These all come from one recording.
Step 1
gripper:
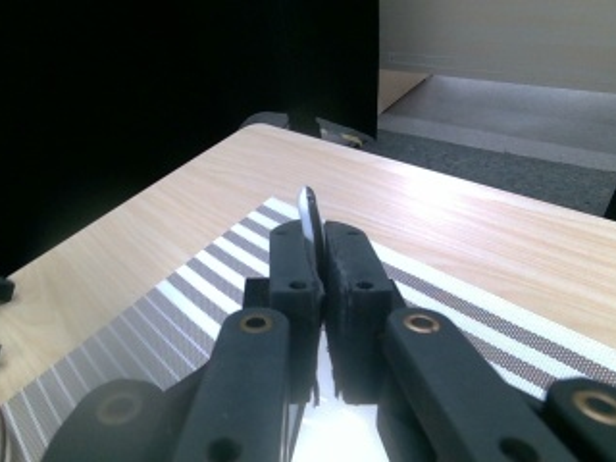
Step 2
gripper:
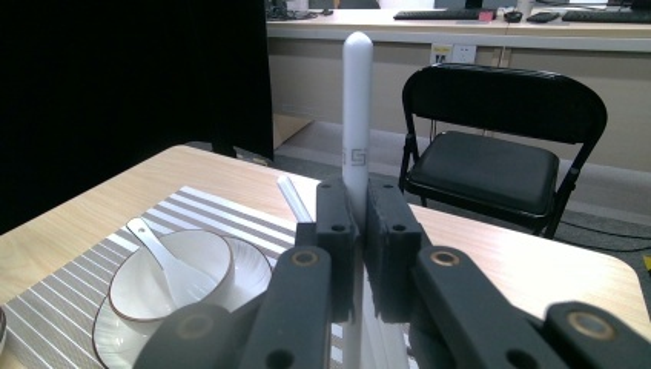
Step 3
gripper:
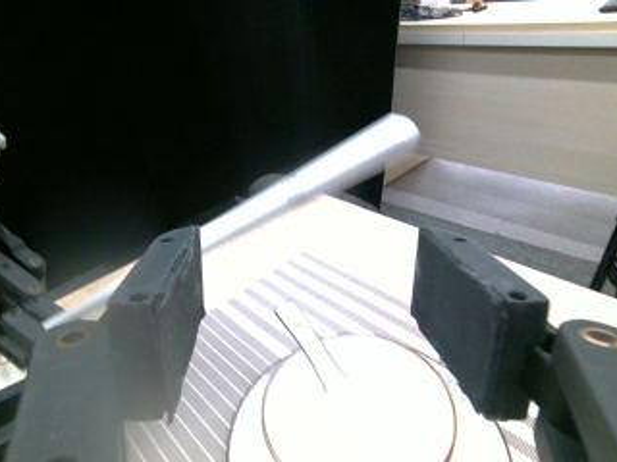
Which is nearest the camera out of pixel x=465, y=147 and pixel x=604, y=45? pixel x=604, y=45
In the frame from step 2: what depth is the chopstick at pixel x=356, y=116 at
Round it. 4in
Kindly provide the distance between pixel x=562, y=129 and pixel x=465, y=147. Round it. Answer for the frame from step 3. 13in
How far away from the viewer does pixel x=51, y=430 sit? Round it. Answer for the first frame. 11in
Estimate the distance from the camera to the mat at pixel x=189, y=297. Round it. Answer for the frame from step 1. 14in
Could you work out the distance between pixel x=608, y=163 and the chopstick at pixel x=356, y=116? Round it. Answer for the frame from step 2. 65in
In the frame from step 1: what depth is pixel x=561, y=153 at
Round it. 58in
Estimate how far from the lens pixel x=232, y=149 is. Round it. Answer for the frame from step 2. 73in
